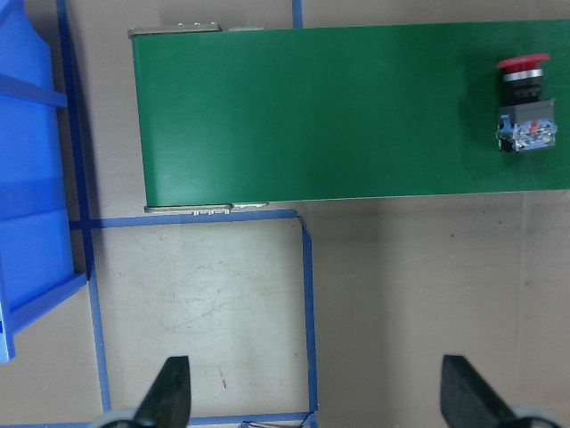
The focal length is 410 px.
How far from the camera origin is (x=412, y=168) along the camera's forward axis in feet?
1.23

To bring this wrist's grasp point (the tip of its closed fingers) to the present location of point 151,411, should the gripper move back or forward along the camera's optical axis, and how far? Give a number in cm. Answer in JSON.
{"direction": "back", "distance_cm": 5.0}

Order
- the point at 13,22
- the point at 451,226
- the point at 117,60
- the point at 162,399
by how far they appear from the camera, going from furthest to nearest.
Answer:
the point at 451,226, the point at 117,60, the point at 13,22, the point at 162,399

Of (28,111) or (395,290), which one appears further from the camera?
(395,290)

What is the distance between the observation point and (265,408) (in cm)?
48.1

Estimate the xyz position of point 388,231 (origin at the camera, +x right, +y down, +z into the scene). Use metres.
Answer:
(0.111, 0.017, 0.453)

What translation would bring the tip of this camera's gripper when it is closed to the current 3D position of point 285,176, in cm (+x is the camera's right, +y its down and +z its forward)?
(-1.4, -9.3, 21.5)

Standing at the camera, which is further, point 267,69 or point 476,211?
point 476,211

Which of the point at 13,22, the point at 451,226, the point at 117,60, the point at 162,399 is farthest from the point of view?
the point at 451,226

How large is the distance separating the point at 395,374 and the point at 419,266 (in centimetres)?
13.1

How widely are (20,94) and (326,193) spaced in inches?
10.89

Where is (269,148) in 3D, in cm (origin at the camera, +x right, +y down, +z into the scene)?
(-1.6, -6.1, 37.2)

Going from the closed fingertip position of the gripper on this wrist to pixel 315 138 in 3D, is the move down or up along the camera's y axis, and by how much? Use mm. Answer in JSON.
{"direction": "up", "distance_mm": 127}

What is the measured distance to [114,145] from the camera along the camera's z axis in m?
0.44

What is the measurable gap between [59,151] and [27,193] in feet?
0.24

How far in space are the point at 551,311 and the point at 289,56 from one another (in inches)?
15.82

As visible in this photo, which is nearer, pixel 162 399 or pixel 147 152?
pixel 162 399

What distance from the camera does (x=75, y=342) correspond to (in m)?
0.47

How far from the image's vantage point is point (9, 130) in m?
0.35

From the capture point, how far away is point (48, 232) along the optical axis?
404mm

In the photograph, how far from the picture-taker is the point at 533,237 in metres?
0.46

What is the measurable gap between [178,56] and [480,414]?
345 mm

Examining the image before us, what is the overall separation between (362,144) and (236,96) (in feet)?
0.40

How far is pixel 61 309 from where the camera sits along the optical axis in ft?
1.52

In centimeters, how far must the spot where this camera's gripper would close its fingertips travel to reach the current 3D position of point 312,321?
31.3

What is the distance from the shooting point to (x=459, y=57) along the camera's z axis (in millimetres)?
364

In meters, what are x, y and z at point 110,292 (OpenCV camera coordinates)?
(-0.197, 0.085, 0.461)
